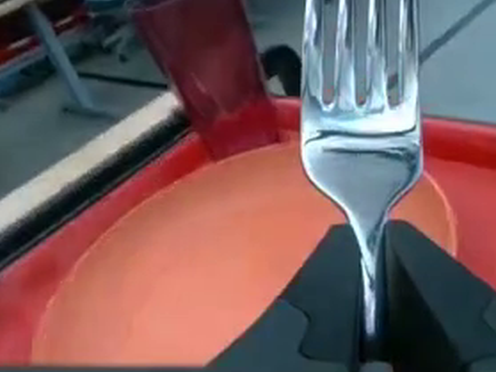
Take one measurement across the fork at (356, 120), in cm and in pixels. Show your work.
Physical size ≈ 2.3 cm
Opposite edges: (301, 120), (420, 120)
Size in pixels = 420 - 301 = 119 px
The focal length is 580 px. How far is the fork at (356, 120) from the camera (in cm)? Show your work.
Depth = focal length × physical size / size in pixels = 580 × 2.3 / 119 = 11.2 cm
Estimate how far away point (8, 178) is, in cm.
272.0
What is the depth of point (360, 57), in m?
0.116
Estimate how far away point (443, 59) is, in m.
2.642
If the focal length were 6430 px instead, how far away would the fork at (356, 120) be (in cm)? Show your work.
Depth = focal length × physical size / size in pixels = 6430 × 2.3 / 119 = 124.3 cm
